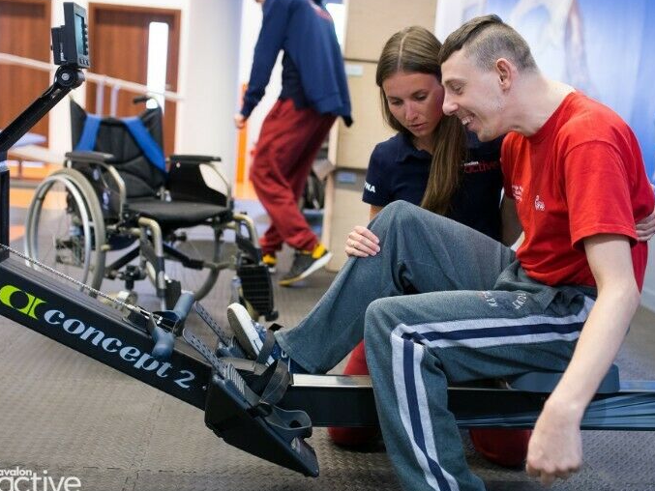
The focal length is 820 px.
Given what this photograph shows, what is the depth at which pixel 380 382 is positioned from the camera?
4.75 feet

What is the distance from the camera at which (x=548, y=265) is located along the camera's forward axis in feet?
4.97

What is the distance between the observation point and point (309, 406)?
1558 mm

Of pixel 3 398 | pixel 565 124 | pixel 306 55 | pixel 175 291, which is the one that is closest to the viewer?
pixel 565 124

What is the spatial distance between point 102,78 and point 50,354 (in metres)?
4.41

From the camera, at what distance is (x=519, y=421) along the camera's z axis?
5.07 feet

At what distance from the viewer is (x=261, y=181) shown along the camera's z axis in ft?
13.1

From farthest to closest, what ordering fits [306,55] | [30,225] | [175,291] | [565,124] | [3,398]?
[306,55] → [30,225] → [3,398] → [175,291] → [565,124]

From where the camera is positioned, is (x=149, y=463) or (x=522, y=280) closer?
(x=522, y=280)

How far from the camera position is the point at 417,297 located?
1.49 metres

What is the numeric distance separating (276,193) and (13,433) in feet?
7.10

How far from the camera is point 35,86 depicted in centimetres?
905

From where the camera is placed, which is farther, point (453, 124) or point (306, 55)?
point (306, 55)

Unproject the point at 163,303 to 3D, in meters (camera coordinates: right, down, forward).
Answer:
(-0.53, 0.19, 2.69)

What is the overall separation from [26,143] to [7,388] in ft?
15.6

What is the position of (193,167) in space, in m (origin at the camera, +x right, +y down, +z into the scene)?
(-0.55, -0.32, 3.39)

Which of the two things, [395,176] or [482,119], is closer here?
[482,119]

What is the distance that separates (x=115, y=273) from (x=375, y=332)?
185 cm

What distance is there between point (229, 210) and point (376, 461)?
1.46 meters

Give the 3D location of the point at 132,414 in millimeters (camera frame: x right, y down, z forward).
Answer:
(-523, 452, 2203)

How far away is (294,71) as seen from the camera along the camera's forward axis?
13.0 ft

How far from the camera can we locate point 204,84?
6.02 meters

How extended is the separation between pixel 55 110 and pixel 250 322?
7822 millimetres
